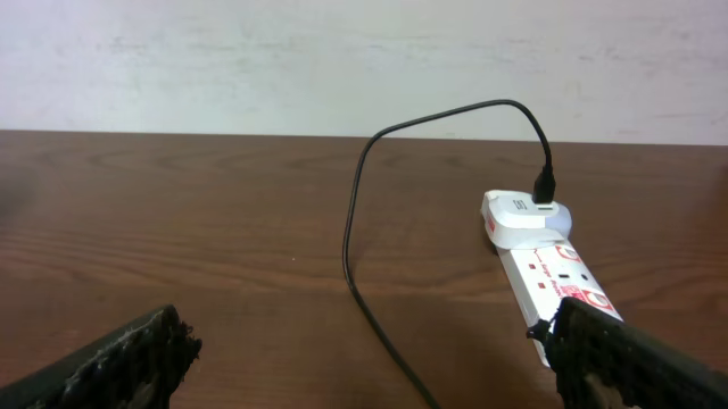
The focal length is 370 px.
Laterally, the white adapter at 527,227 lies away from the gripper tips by 14.2 cm to the right.
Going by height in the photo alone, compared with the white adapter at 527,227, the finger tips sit lower.
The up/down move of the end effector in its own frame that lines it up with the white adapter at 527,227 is 8.0 cm down.
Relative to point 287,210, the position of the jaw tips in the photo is lower.
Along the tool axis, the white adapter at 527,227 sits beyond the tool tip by 20.8 cm.
